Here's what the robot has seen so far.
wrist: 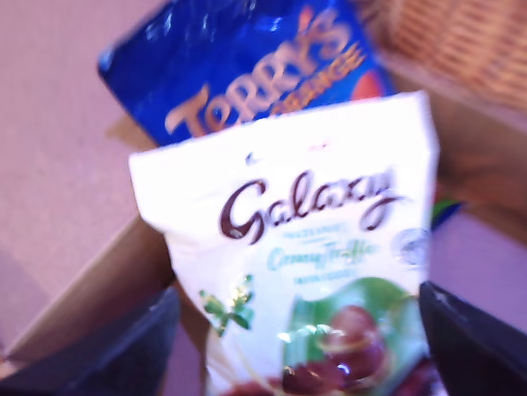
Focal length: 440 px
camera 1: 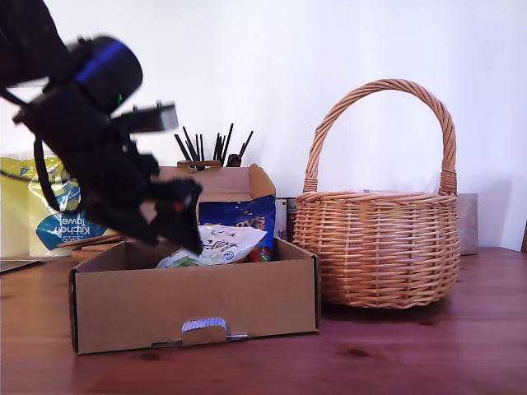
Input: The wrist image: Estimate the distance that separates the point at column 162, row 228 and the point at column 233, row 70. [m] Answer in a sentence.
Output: The distance separating the point at column 162, row 228 and the point at column 233, row 70 is roughly 0.068 m.
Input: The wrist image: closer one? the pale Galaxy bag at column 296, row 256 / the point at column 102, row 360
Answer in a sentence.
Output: Out of the pale Galaxy bag at column 296, row 256 and the point at column 102, row 360, closest to the camera is the point at column 102, row 360.
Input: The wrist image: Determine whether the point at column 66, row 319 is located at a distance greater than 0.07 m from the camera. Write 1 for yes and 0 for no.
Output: 1
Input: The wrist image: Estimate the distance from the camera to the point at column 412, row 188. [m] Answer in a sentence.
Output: The camera is separated from the point at column 412, row 188 by 0.171 m.
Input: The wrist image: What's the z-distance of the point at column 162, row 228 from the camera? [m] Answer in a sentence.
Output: The range from the camera to the point at column 162, row 228 is 0.161 m.
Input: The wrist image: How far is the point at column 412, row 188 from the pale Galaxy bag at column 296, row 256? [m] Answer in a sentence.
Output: The distance separating the point at column 412, row 188 and the pale Galaxy bag at column 296, row 256 is roughly 0.054 m.
